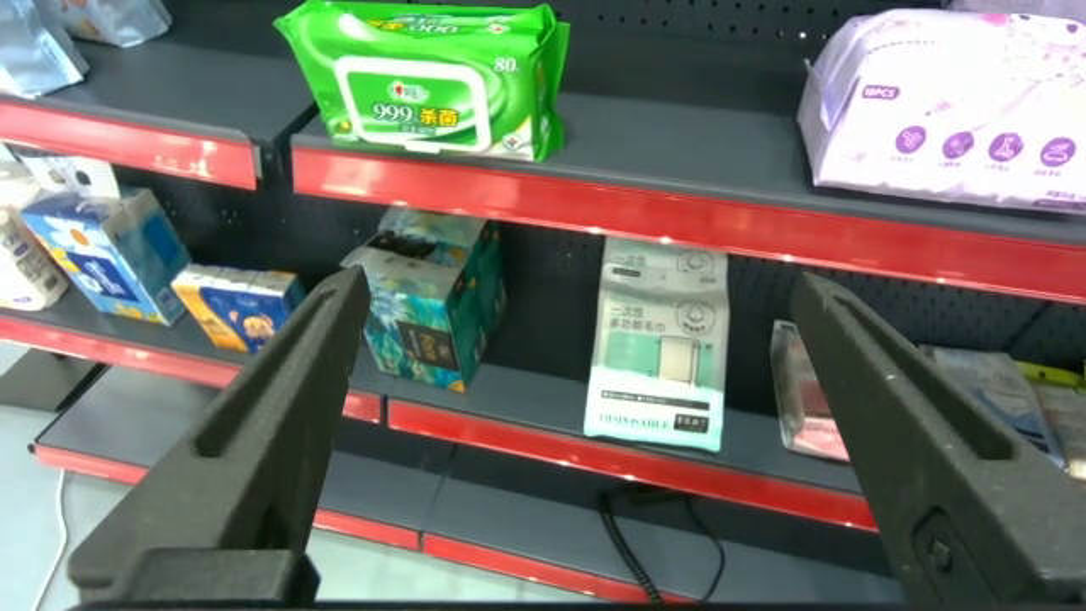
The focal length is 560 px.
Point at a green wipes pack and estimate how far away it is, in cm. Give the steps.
Location: (425, 77)
Endpoints: (304, 77), (559, 84)
Size in pixels = √((559 - 304)² + (84 - 77)²) = 255 px
Actual size ≈ 19.1 cm
Distance = focal length × actual size / size in pixels = 560 × 19.1 / 255 = 41.9 cm
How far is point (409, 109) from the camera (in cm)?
41.3
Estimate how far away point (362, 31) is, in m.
0.384
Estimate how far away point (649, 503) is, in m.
1.015
